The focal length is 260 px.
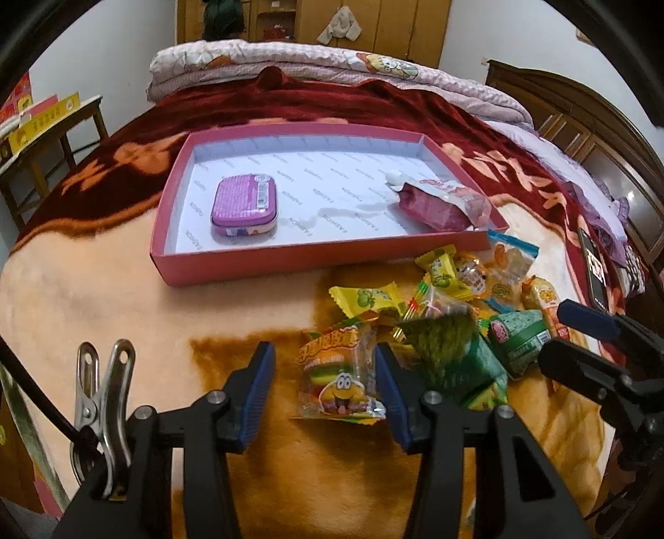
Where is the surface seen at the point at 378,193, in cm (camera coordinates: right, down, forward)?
(5.3, -8.3, 22.1)

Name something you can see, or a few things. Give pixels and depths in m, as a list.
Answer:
- burger gummy (340, 382): 0.096 m
- red pouch (440, 203): 0.165 m
- purple tin (243, 205): 0.165 m
- pink box (249, 265): 0.145 m
- blanket (125, 299): 0.137 m

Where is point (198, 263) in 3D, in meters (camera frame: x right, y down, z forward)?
(-0.069, -0.011, 0.131)

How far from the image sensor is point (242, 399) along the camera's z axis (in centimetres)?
7.6

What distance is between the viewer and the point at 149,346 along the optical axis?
123mm

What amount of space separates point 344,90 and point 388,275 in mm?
714

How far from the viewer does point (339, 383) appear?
96mm

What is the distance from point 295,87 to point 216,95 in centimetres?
21.8

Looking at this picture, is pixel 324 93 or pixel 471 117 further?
pixel 471 117

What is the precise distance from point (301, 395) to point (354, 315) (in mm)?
51

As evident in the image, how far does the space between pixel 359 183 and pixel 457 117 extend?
615 mm

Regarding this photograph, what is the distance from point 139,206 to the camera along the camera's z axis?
188mm

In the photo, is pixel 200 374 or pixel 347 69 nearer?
pixel 200 374

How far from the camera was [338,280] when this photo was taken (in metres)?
0.17

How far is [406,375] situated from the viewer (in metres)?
0.09

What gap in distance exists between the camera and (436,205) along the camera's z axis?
16.8cm

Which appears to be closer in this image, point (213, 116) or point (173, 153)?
point (173, 153)

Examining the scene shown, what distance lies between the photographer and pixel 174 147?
25.2 centimetres
